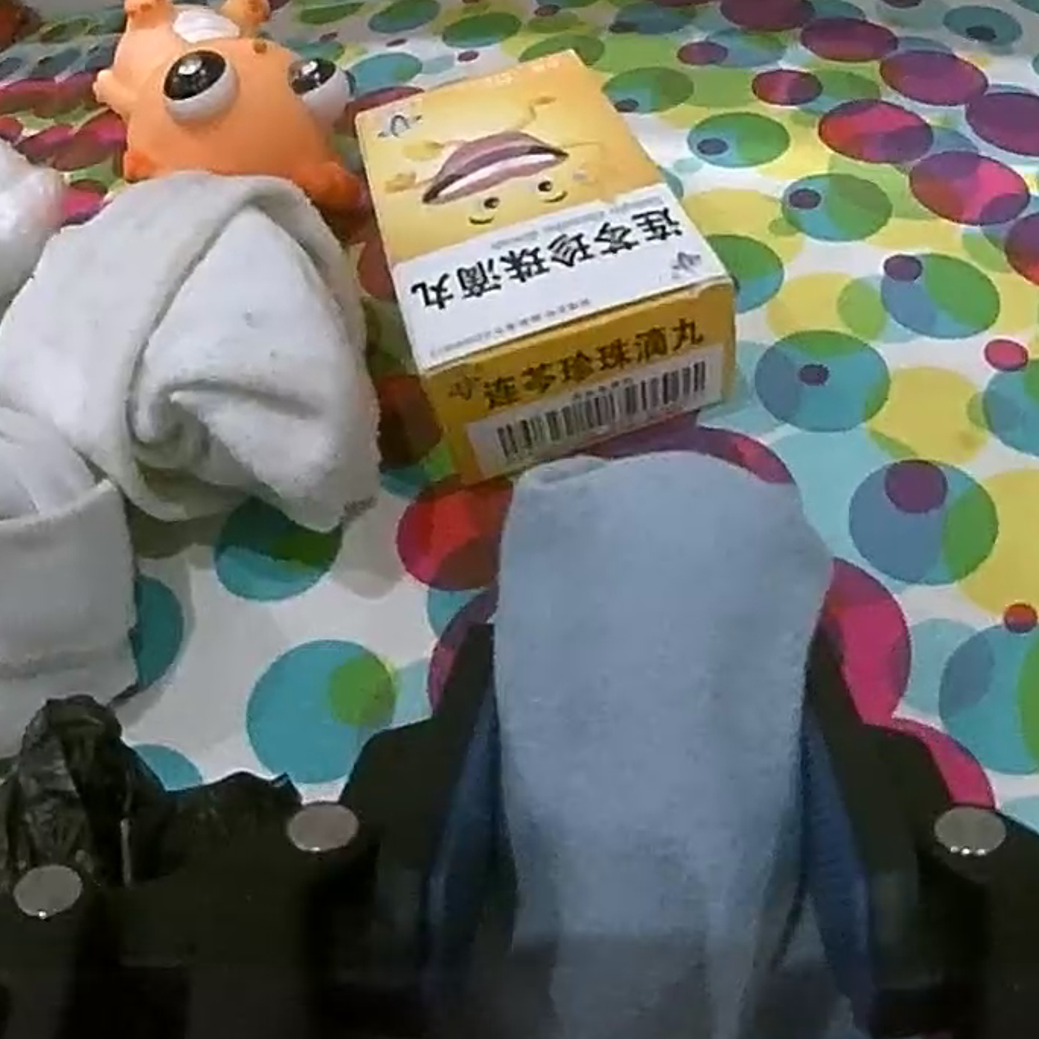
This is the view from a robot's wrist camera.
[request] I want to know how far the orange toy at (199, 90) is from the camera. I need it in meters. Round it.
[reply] About 0.18 m.
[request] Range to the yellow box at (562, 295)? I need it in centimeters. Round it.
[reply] 14 cm.
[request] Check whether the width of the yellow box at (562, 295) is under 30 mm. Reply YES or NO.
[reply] NO.
